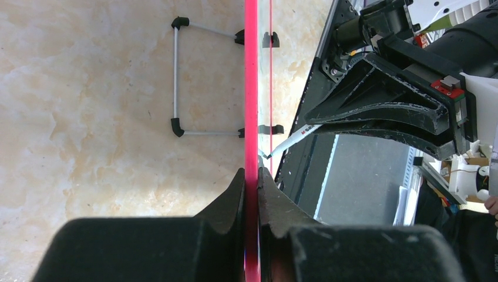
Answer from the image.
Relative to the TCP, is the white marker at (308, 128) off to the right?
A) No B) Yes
B)
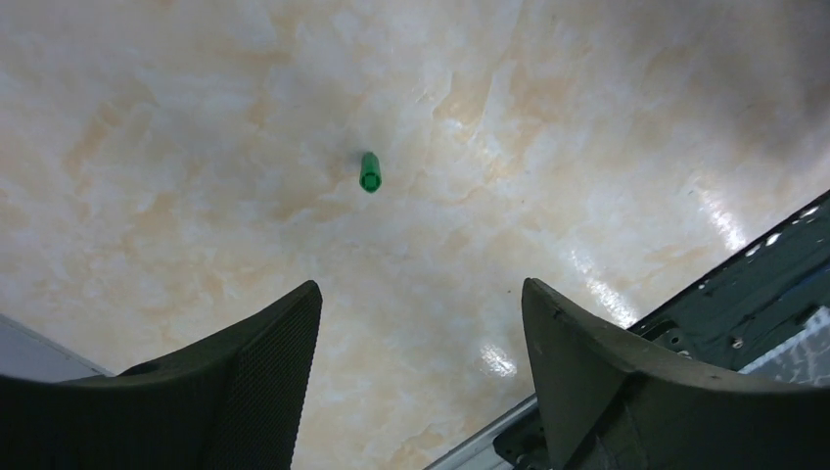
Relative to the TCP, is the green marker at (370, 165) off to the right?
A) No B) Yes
A)
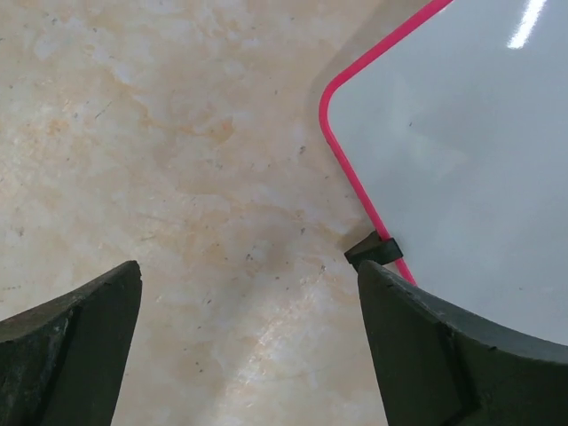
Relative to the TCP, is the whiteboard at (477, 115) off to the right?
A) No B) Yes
B)
